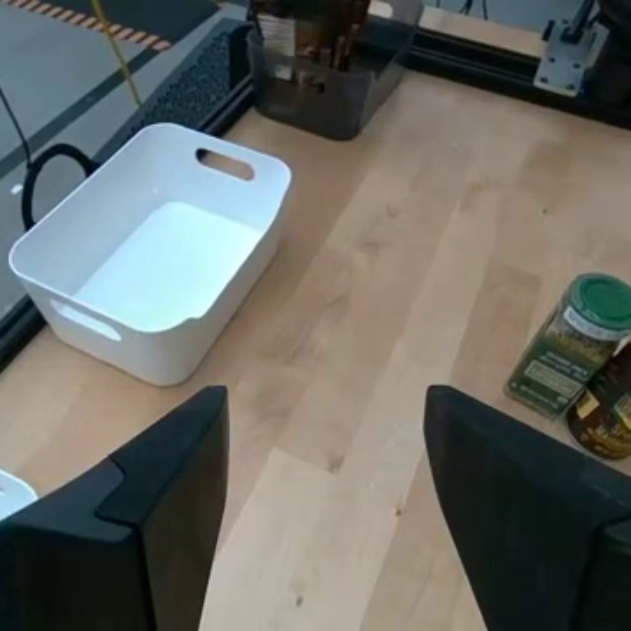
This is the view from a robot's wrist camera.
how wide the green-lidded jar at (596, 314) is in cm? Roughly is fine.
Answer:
4
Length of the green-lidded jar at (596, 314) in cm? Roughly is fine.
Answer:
11
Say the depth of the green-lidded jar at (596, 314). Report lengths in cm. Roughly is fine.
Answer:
34
